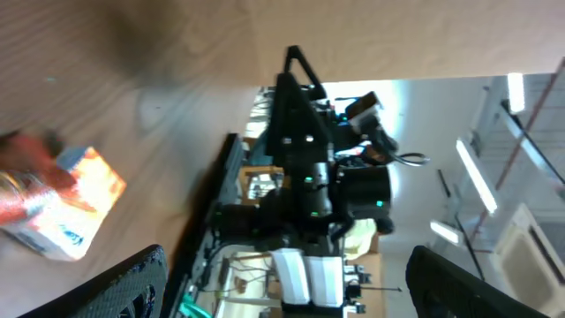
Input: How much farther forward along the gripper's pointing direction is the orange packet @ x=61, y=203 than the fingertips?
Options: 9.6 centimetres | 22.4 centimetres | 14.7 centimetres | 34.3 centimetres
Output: 9.6 centimetres
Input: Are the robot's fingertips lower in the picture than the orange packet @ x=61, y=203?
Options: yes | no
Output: yes
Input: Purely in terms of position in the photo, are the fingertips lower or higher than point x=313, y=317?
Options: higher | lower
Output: higher
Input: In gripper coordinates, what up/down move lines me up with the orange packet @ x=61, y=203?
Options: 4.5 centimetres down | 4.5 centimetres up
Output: 4.5 centimetres down
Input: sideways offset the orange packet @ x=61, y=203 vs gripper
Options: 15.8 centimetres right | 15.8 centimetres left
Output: 15.8 centimetres left
